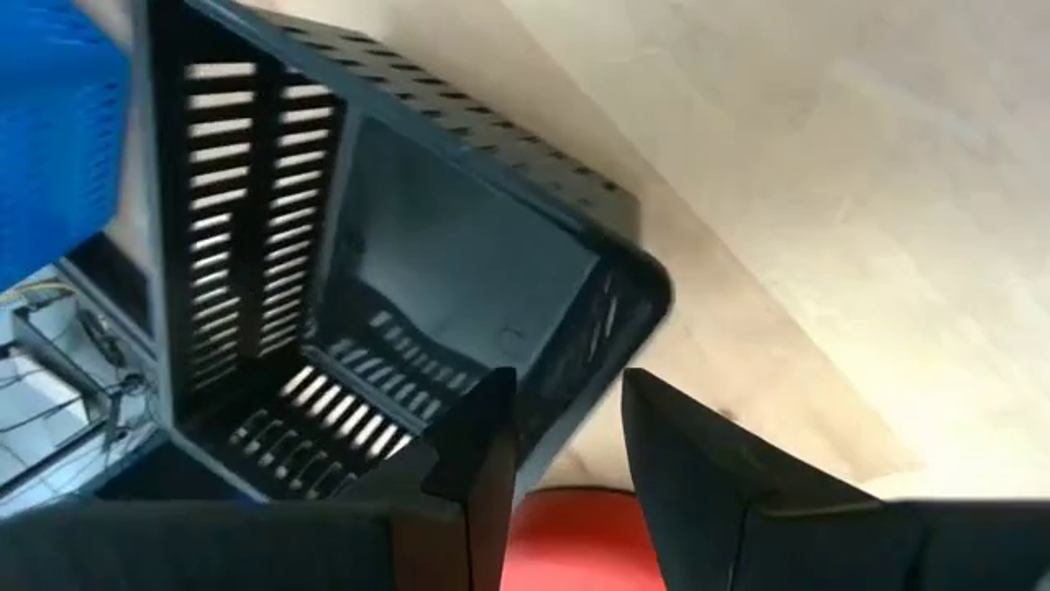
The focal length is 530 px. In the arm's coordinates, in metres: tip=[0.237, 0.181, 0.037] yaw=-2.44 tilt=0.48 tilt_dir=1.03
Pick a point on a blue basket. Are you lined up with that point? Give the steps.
Blue basket: pixel (63, 66)
Where the gripper would land: (578, 393)
Error right in the picture ≈ -0.178 m
Error up in the picture ≈ 0.056 m
Picture right, in the arm's axes = (cos(yaw), sin(yaw)) = (cos(-2.44), sin(-2.44)) = (-0.764, -0.645)
Picture up, in the arm's axes = (-sin(yaw), cos(yaw)) = (0.645, -0.764)
Move = error right * picture right + error up * picture up = -0.178 * (-0.764, -0.645) + 0.056 * (0.645, -0.764) = (0.172, 0.072) m
New position = tip + move = (0.237, 0.181) + (0.172, 0.072) = (0.409, 0.253) m
Length of the move = sqrt(0.172^2 + 0.072^2) = 0.186 m
Lined up (within 0.02 m)? 0.186 >= 0.02, so no
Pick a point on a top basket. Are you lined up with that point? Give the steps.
Top basket: pixel (388, 265)
Where the gripper would land: (578, 393)
Error right in the picture ≈ -0.087 m
Error up in the picture ≈ -0.006 m (as if seen from straight overhead; perspective puts the point's pixel above the landing spot)
Picture right, in the arm's axes = (cos(yaw), sin(yaw)) = (cos(-2.44), sin(-2.44)) = (-0.764, -0.645)
Picture up, in the arm's axes = (-sin(yaw), cos(yaw)) = (0.645, -0.764)
Move = error right * picture right + error up * picture up = -0.087 * (-0.764, -0.645) + (-0.006) * (0.645, -0.764) = (0.063, 0.061) m
New position = tip + move = (0.237, 0.181) + (0.063, 0.061) = (0.300, 0.242) m
Length of the move = sqrt(0.063^2 + 0.061^2) = 0.088 m
Lined up (within 0.02 m)? 0.088 >= 0.02, so no
